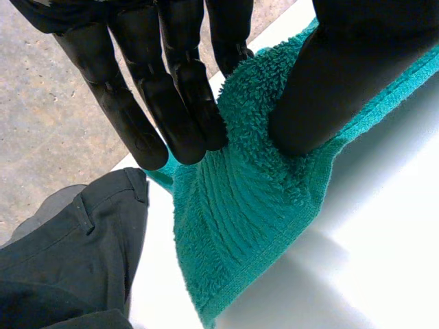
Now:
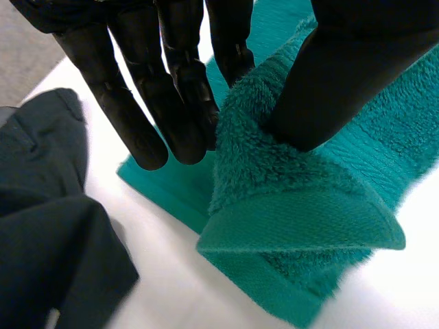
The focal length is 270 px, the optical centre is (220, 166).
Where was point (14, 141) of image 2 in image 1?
[74, 221]
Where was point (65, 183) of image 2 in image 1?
[110, 280]
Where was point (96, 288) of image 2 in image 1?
out of view
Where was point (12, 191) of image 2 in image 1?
[40, 291]
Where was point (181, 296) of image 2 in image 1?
out of view
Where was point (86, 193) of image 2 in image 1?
[131, 296]
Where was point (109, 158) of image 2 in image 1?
[165, 251]
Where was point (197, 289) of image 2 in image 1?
out of view
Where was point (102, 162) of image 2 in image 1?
[157, 255]
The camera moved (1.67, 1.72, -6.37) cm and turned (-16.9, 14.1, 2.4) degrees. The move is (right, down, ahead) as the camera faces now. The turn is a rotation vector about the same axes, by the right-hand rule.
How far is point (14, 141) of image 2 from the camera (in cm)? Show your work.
In image 1: (74, 221)
Lens distortion: small
Without the rotation = (74, 221) rotated by (16.9, -14.1, -2.4) degrees = (-21, 151)
Disparity in x = -21 - 14 = -35 px
Pixels from centre = -21 - 220 = -241 px
Depth = (focal length * move right - pixels from centre * move ahead) / disparity = (270 * 1.67 - (-241) * (-6.37)) / (-35) = (450.9 - 1535.17) / (-35) = -1084.27 / (-35) = 31.0 cm
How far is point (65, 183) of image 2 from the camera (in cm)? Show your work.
In image 1: (110, 280)
Lens distortion: small
Without the rotation = (110, 280) rotated by (16.9, -14.1, -2.4) degrees = (39, 209)
Disparity in x = 39 - 65 = -26 px
Pixels from centre = 39 - 220 = -181 px
Depth = (focal length * move right - pixels from centre * move ahead) / disparity = (270 * 1.67 - (-181) * (-6.37)) / (-26) = (450.9 - 1152.97) / (-26) = -702.07 / (-26) = 27.0 cm
